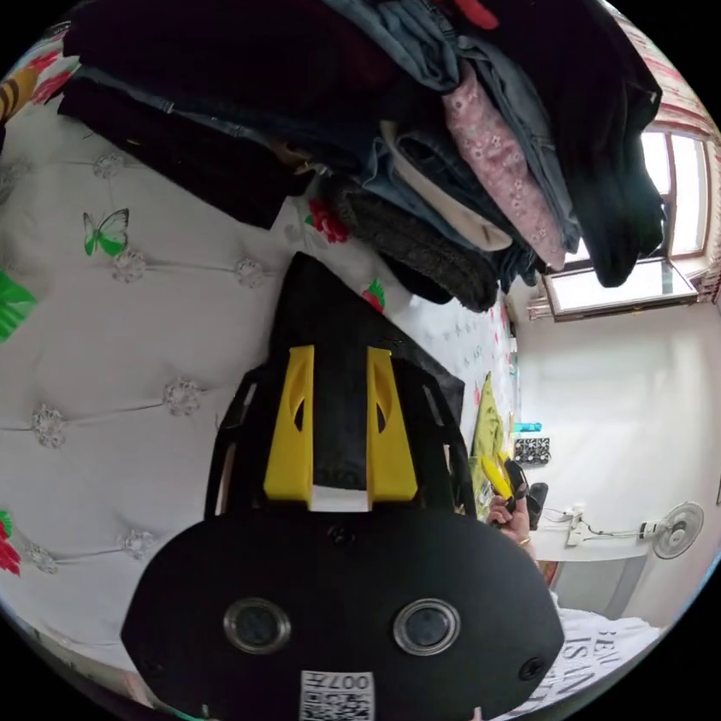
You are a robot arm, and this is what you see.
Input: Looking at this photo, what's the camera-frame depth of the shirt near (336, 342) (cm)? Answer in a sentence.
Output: Measured from the camera, the shirt near (336, 342) is 26.4 cm away.
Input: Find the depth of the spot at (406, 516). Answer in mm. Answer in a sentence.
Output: Relative to the camera, the spot at (406, 516) sits at a depth of 52 mm.
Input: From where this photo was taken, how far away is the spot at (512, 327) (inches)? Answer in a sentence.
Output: From the lens, the spot at (512, 327) is about 71.9 in away.
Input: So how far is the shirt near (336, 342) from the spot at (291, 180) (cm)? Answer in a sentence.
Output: Between the shirt near (336, 342) and the spot at (291, 180), the distance is 17.7 cm.
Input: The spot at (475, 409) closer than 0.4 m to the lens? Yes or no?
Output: No.
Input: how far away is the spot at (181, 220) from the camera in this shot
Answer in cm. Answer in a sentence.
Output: The spot at (181, 220) has a depth from the camera of 14.2 cm.
